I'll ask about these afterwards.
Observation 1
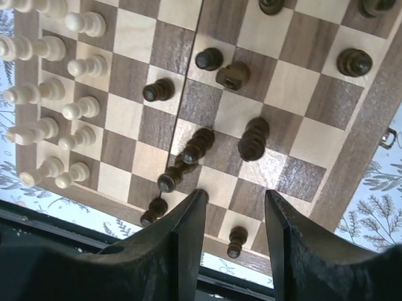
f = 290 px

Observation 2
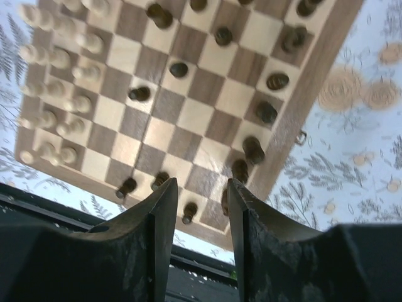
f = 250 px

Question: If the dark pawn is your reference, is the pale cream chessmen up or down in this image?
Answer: up

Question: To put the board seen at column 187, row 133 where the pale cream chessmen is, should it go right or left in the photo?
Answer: left

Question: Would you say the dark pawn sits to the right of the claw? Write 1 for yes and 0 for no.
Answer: 0

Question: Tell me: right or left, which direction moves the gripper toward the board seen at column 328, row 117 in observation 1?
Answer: right

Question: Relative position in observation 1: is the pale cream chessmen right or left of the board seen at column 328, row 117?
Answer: left

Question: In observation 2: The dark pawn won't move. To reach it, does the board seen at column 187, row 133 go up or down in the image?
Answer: down

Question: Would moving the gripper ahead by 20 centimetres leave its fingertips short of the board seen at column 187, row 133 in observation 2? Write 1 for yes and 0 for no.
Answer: 0

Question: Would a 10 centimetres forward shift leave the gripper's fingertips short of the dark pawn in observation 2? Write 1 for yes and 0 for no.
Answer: 0

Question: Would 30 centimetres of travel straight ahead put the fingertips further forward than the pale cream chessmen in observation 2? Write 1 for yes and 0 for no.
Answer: 1

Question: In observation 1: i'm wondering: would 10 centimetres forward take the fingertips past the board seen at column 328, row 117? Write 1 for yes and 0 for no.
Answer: 1

